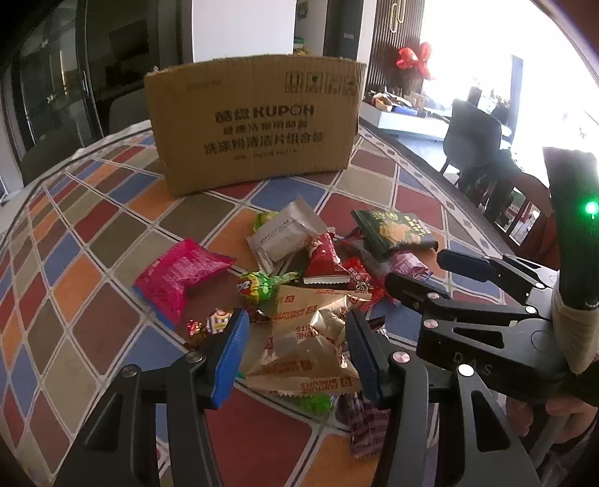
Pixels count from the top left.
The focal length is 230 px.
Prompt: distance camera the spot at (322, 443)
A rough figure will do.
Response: about 4 in

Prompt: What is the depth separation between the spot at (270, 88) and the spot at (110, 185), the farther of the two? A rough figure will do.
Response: about 4 in

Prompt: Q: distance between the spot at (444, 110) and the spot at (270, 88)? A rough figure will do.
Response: about 139 in

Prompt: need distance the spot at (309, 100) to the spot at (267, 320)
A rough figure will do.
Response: about 8 in

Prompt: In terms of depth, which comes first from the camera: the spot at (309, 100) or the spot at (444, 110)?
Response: the spot at (309, 100)

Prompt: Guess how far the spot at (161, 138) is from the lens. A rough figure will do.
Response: about 7 in

